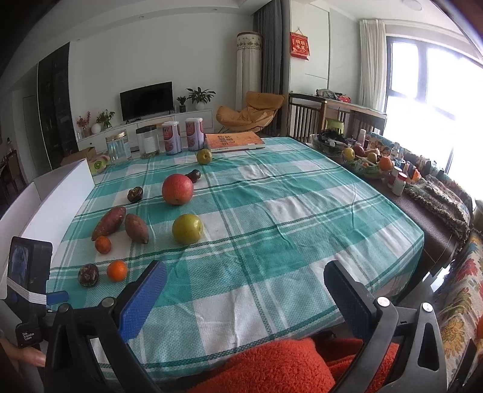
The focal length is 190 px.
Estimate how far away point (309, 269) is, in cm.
25.0
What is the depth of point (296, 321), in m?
0.187
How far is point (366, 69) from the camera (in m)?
1.925
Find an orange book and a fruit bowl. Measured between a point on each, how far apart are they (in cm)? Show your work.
Orange book: at (234, 141), depth ≈ 65.5 cm
Fruit bowl: at (361, 162), depth ≈ 67.1 cm
Gap across the image ≈ 54.4 cm
Depth gap = 67.1 − 65.5 = 1.6 cm
Distance = √(gap across the image² + depth gap²) = √(54.4² + 1.6²) = 54.4 cm
